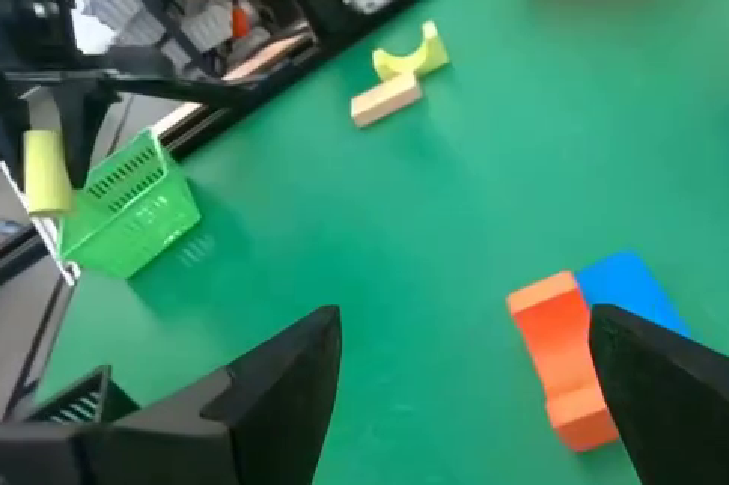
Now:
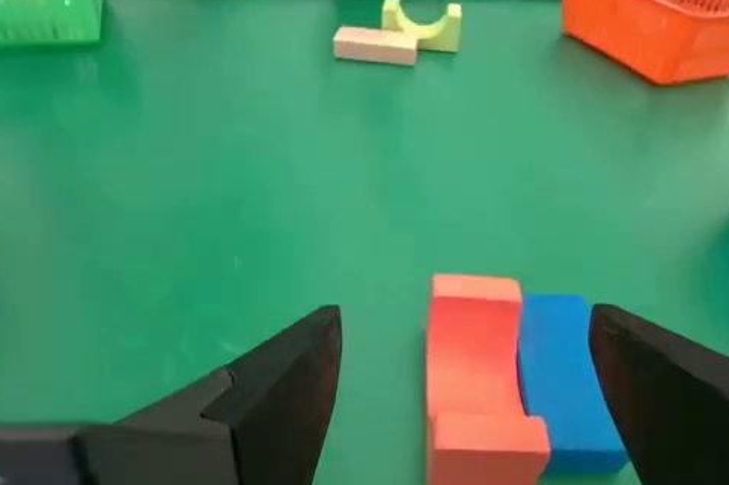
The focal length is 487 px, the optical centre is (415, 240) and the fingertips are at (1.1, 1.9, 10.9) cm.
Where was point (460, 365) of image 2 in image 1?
[557, 351]
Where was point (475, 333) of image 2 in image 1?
[555, 327]
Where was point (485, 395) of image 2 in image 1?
[582, 371]
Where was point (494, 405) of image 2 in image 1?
[590, 377]
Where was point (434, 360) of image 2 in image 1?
[537, 357]
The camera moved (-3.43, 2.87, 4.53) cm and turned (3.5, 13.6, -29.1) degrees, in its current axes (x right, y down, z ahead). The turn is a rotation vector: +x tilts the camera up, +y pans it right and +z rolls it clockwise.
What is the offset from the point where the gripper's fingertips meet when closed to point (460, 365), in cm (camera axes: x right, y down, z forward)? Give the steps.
In image 1: (557, 351)
Lens distortion: small
Without the rotation = (557, 351) rotated by (-3.5, -13.6, 29.1) degrees = (366, 405)
Parallax in x = 366 - 460 = -94 px
Pixels from centre = 366 - 415 = -49 px
Depth = (focal length * move right - pixels from centre * move ahead) / parallax = (487 * (-3.43) - (-49) * 4.53) / (-94) = (-1670.41 - (-221.97)) / (-94) = -1448.44 / (-94) = 15.4 cm
Right of the camera = (x - centre x) * depth / focal length = (460 - 415) * 15.4 / 487 = 1.4 cm
Down from the camera = (y - centre y) * depth / focal length = (365 - 240) * 15.4 / 487 = 4.0 cm
Offset = (right, down, depth) - fingertips = (1.4, 4.0, 15.4) - (1.1, 1.9, 10.9) = (0.3, 2.1, 4.5) cm
Between the fingers? no
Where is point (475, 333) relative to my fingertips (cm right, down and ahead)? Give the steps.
In image 1: (555, 327)
Lens distortion: small
Without the rotation = (555, 327) rotated by (-3.5, -13.6, 29.1) degrees = (376, 382)
Parallax in x = 376 - 475 = -99 px
Pixels from centre = 376 - 415 = -39 px
Depth = (focal length * move right - pixels from centre * move ahead) / parallax = (487 * (-3.43) - (-39) * 4.53) / (-99) = (-1670.41 - (-176.67)) / (-99) = -1493.74 / (-99) = 15.1 cm
Right of the camera = (x - centre x) * depth / focal length = (475 - 415) * 15.1 / 487 = 1.9 cm
Down from the camera = (y - centre y) * depth / focal length = (333 - 240) * 15.1 / 487 = 2.9 cm
Offset = (right, down, depth) - fingertips = (1.9, 2.9, 15.1) - (1.1, 1.9, 10.9) = (0.8, 1.0, 4.2) cm
Between the fingers? no
